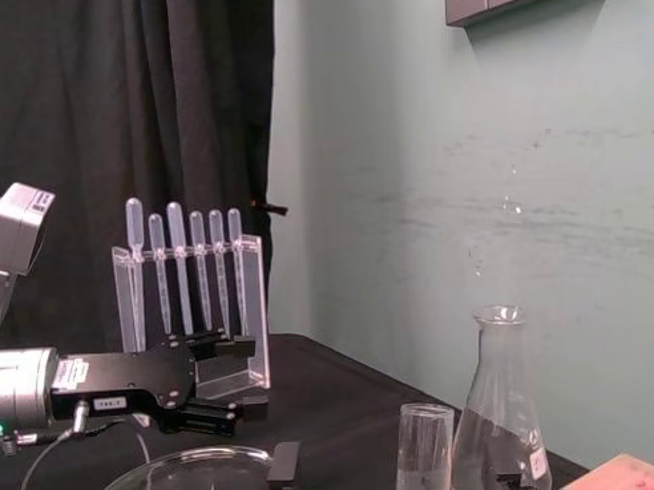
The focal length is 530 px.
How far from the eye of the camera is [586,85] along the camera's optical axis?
0.685m

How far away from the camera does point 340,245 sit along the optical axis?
127.2 centimetres

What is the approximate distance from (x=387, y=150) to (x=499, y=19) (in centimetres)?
34.4

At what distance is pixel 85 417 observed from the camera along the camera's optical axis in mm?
366

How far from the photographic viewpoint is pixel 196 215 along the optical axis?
24.03 inches

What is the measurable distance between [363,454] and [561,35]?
608mm

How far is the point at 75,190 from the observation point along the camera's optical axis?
1165 mm

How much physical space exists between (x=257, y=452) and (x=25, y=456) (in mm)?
382

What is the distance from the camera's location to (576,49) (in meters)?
0.694

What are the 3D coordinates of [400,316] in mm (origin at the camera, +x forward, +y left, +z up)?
(1096, -157, -152)

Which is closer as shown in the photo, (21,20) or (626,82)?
(626,82)

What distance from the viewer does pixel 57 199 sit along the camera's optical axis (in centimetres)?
115.6

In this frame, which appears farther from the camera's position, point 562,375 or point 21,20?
point 21,20

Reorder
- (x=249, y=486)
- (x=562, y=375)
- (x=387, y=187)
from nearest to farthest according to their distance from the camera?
(x=249, y=486) → (x=562, y=375) → (x=387, y=187)

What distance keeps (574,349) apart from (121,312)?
24.09 inches

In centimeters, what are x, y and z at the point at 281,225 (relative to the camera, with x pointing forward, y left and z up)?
(153.5, 13.1, 5.6)

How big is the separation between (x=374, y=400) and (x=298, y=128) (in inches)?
36.22

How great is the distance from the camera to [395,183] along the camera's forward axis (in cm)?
106.3

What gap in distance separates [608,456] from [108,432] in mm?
663

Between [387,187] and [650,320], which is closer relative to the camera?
[650,320]

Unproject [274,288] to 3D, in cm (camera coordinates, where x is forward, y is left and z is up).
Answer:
(162.6, 16.0, -13.6)

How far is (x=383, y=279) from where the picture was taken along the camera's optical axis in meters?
1.134

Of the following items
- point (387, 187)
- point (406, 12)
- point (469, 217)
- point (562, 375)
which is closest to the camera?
point (562, 375)
